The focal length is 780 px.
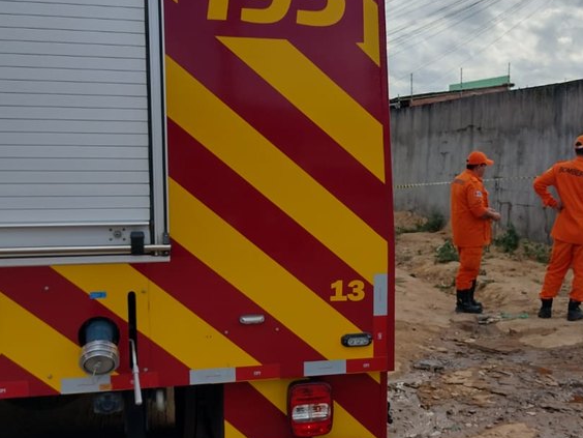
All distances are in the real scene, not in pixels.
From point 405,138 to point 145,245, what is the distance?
15.6 m

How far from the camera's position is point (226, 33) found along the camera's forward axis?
259cm

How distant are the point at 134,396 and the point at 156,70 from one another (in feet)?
3.40

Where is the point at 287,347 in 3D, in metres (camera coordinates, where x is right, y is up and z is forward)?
(-0.01, -0.44, 2.69)

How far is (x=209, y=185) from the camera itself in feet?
8.53

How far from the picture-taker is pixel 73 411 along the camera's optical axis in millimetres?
3707

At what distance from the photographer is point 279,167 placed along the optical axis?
2645 millimetres

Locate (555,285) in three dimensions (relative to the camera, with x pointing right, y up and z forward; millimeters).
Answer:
(2631, -656, 7574)

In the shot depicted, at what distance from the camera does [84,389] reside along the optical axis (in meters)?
2.58

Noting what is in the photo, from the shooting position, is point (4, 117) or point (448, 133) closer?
point (4, 117)

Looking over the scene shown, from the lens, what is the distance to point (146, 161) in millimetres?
2488

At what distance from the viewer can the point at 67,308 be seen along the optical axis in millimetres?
2540

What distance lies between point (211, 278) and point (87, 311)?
0.40 meters

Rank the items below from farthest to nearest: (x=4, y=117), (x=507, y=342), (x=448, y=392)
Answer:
(x=507, y=342) → (x=448, y=392) → (x=4, y=117)

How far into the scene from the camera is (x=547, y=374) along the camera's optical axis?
224 inches

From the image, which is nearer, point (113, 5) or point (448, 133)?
point (113, 5)

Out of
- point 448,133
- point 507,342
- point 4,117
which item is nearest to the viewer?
point 4,117

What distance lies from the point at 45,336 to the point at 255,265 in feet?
2.27

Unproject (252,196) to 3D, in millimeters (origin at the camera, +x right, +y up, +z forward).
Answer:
(-125, 74, 2634)

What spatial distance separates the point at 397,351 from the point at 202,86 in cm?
430

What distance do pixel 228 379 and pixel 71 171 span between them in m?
0.84

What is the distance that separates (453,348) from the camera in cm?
659
